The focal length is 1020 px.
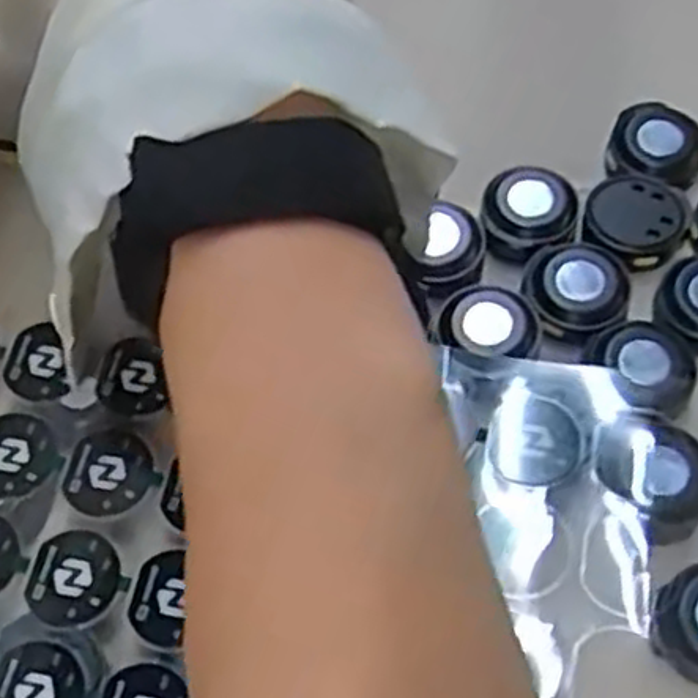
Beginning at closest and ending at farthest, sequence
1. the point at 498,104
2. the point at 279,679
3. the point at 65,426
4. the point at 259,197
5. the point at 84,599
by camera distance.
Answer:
1. the point at 279,679
2. the point at 259,197
3. the point at 84,599
4. the point at 65,426
5. the point at 498,104

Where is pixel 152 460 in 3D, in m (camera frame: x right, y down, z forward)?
(-0.052, 0.030, 0.271)

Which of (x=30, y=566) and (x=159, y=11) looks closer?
(x=159, y=11)

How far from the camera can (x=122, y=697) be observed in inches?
9.57

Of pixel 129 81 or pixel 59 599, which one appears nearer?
pixel 129 81

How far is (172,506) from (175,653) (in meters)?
0.038

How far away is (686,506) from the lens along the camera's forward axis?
261 mm

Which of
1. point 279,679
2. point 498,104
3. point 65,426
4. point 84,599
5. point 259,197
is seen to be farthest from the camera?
point 498,104

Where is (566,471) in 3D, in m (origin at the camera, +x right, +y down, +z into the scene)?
(0.056, 0.032, 0.266)

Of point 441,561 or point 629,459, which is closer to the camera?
point 441,561

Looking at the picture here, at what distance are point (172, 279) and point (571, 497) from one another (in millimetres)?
125

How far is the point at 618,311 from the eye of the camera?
11.59 inches

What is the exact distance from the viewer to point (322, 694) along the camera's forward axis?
0.163 metres

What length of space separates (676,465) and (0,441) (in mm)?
180

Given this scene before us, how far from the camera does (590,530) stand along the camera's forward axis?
25.6 cm

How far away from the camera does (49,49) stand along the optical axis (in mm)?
226

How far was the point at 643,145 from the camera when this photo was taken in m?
0.322

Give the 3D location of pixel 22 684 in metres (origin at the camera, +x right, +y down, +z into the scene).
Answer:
(-0.079, 0.081, 0.244)

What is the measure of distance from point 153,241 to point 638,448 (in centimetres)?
14.0

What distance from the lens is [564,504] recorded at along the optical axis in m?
0.262

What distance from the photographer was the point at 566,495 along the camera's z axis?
263 mm

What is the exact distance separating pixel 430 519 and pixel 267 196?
69mm

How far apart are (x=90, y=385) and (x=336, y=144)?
115 mm
